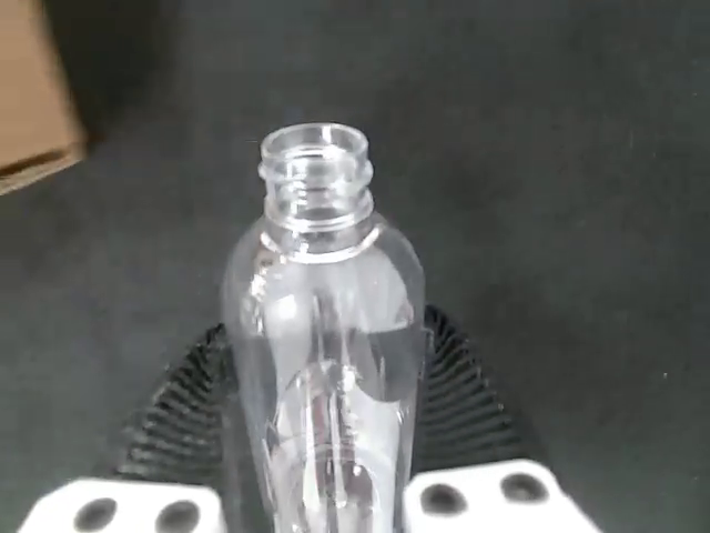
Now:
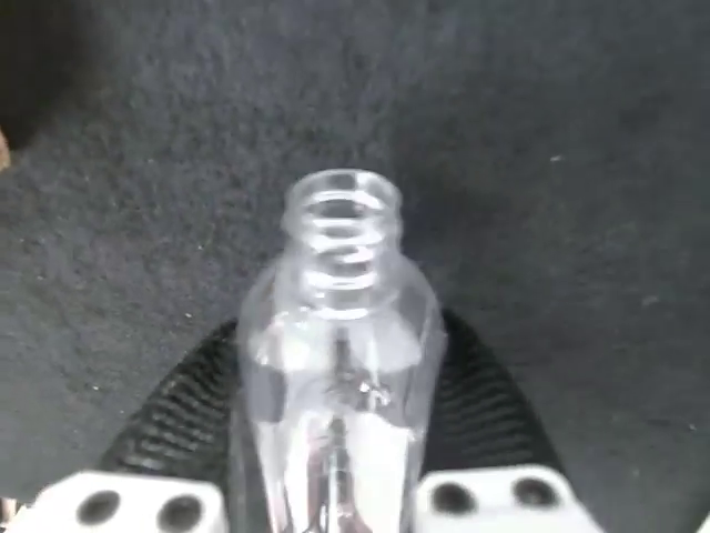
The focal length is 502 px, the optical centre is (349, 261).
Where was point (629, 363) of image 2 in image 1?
[634, 255]
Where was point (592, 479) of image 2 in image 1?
[633, 397]
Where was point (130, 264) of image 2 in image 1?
[184, 250]
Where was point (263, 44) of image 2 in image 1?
[305, 15]
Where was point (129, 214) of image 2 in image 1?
[186, 195]
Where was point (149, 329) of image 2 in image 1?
[199, 322]
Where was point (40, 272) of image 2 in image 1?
[92, 279]
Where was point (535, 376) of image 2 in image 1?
[560, 289]
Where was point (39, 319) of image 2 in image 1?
[85, 338]
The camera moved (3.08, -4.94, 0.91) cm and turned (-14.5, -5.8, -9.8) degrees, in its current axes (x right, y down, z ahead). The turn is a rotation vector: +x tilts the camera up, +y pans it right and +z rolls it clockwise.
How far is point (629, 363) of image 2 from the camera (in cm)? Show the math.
Same point in image 1: (634, 255)
Lens distortion: small
Without the rotation = (634, 255) rotated by (14.5, 5.8, 9.8) degrees = (721, 179)
Parallax in y = 179 - 363 = -184 px
Pixels from centre = 179 - 261 = -82 px
Depth = (focal length · move down - pixels from centre · move ahead) / parallax = (502 · (-4.94) - (-82) · 0.91) / (-184) = (-2479.88 - (-74.62)) / (-184) = -2405.26 / (-184) = 13.1 cm
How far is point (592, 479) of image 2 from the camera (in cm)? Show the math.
Same point in image 1: (633, 397)
Lens distortion: small
Without the rotation = (633, 397) rotated by (14.5, 5.8, 9.8) degrees = (671, 322)
Parallax in y = 322 - 479 = -157 px
Pixels from centre = 322 - 261 = 61 px
Depth = (focal length · move down - pixels from centre · move ahead) / parallax = (502 · (-4.94) - 61 · 0.91) / (-157) = (-2479.88 - 55.51) / (-157) = -2535.39 / (-157) = 16.1 cm
